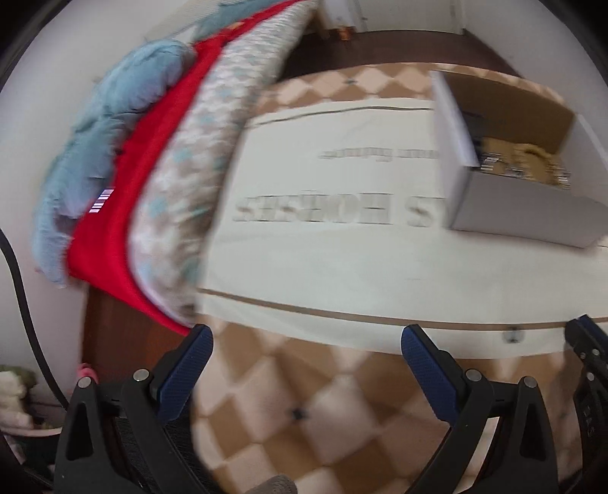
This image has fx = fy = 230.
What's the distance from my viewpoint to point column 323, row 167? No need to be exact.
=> It's roughly 21 cm from the lens.
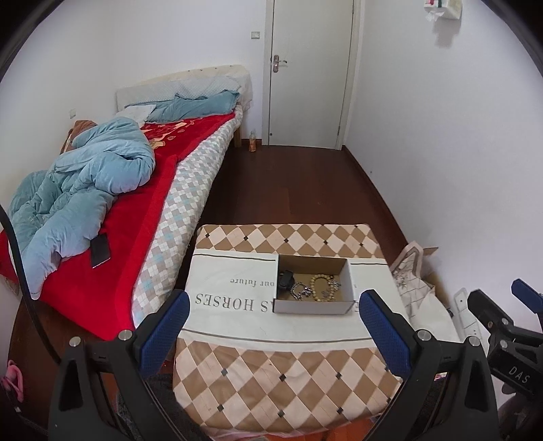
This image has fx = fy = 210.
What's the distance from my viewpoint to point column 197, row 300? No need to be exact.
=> It's roughly 46 cm from the lens.
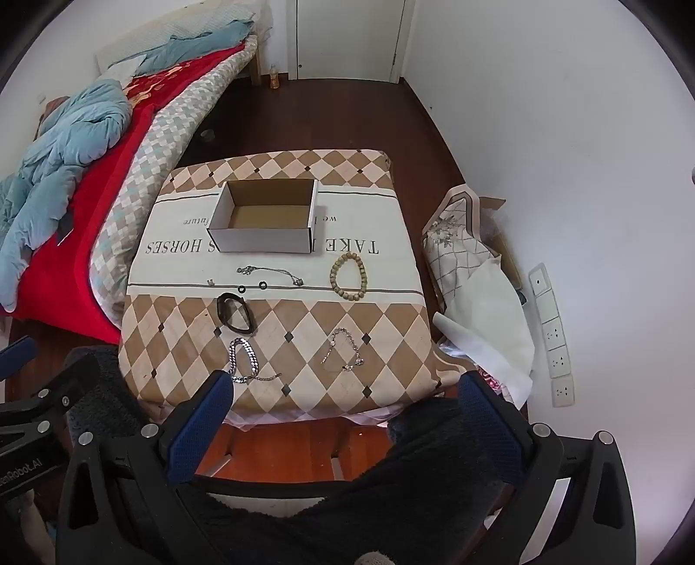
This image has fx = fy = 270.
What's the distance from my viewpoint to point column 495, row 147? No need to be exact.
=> It's roughly 83 cm from the lens.
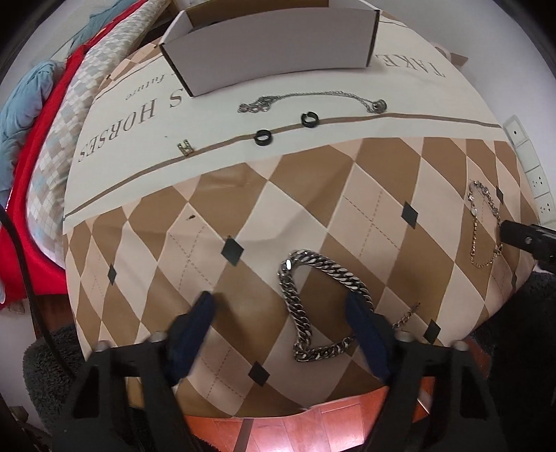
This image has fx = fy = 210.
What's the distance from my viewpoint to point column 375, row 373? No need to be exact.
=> It's roughly 7 cm from the lens.
